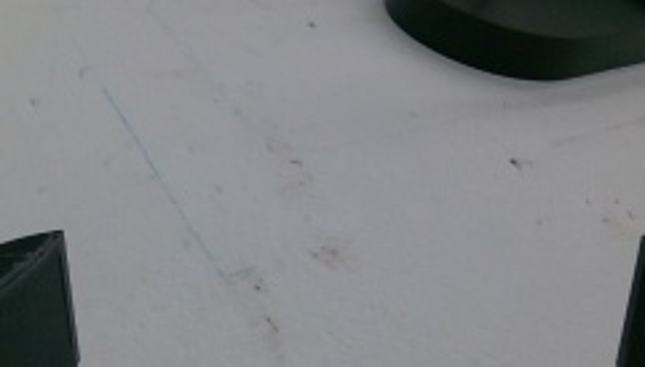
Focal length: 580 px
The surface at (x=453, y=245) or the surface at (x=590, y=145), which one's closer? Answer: The surface at (x=453, y=245)
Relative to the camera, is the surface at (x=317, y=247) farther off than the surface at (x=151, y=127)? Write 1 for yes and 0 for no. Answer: 0
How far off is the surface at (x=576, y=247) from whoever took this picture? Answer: 26.6 centimeters
